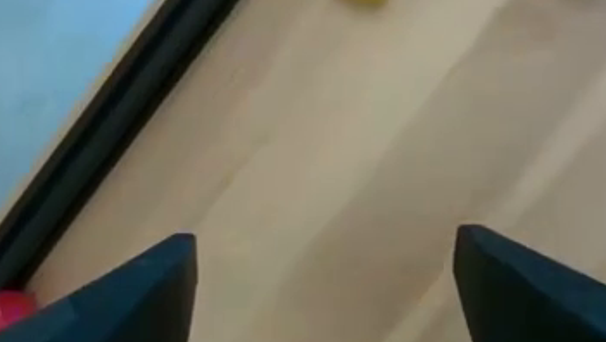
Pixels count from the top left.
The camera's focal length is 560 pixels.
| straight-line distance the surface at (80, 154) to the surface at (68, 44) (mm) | 1147 |
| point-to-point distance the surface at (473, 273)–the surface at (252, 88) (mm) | 176 |
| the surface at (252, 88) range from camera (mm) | 257 |
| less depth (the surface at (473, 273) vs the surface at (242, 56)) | surface at (473, 273) |
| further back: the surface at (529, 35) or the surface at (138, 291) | surface at (529, 35) |
